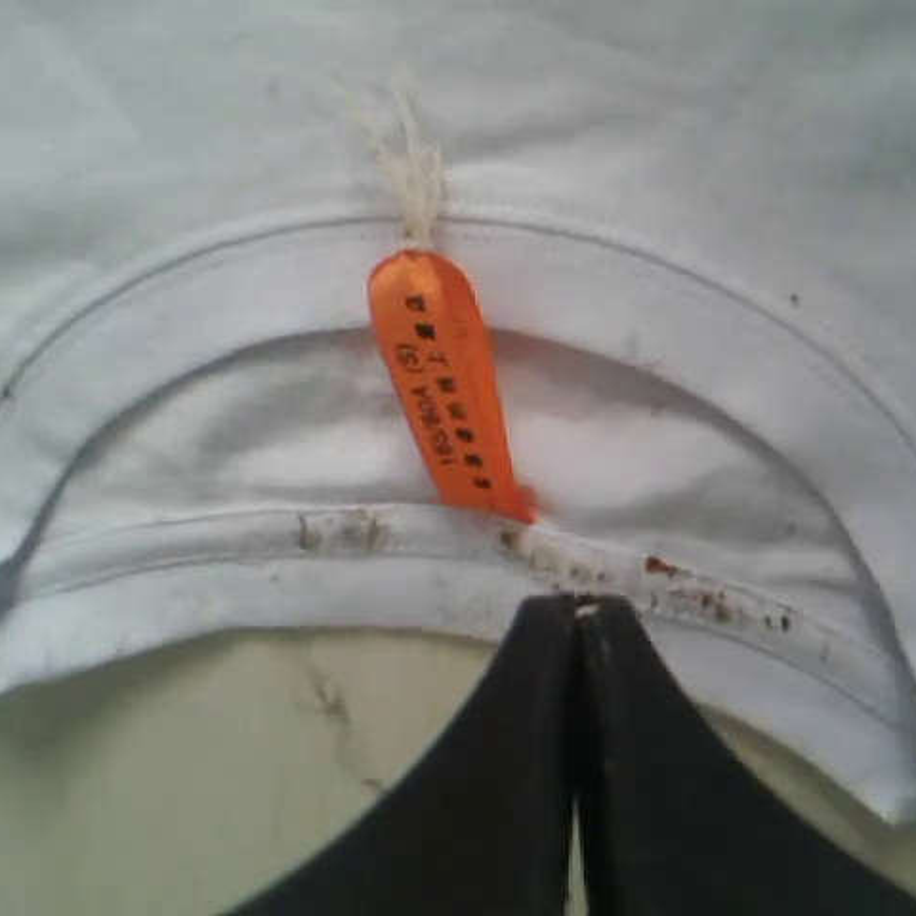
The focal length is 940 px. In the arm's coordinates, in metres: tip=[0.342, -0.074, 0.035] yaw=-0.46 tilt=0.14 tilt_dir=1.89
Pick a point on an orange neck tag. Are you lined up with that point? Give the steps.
Orange neck tag: at (432, 334)
Going straight down, the gripper lands at: (607, 527)
Gap right in the image ≈ -0.027 m
Gap up in the image ≈ 0.037 m
Image right, in the arm's axes = (cos(yaw), sin(yaw)) = (cos(-0.46), sin(-0.46)) = (0.896, -0.444)
Image up, in the arm's axes = (-sin(yaw), cos(yaw)) = (0.444, 0.896)
Move = gap right · image right + gap up · image up = -0.027 · (0.896, -0.444) + 0.037 · (0.444, 0.896) = (-0.008, 0.045) m
New position = tip + move = (0.342, -0.074) + (-0.008, 0.045) = (0.334, -0.029) m
Length of the move = √((-0.008)² + 0.045²) = 0.046 m
Lined up (within 0.02 m)? 0.046 ≥ 0.02, so no
